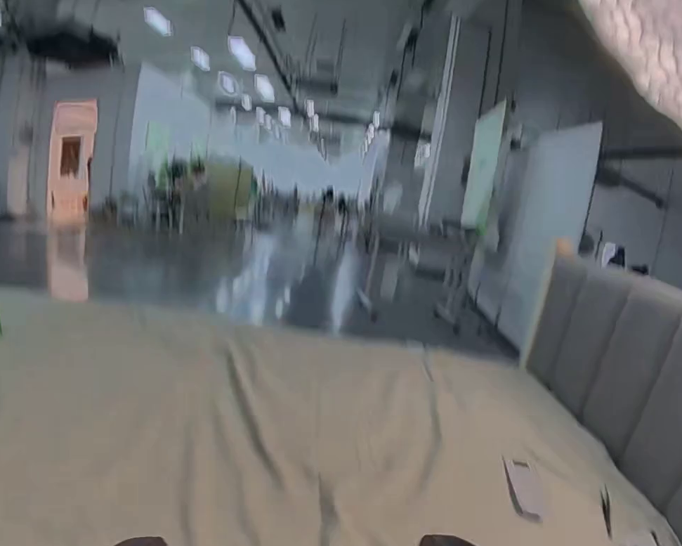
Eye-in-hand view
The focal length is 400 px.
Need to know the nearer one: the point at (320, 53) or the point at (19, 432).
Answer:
the point at (19, 432)
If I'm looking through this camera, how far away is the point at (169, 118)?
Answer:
21.8 feet
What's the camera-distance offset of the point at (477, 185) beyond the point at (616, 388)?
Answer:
10.6 feet
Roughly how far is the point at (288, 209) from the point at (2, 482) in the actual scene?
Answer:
23.9 feet
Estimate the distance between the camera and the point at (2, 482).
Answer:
1.0 feet
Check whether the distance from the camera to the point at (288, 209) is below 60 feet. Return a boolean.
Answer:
true
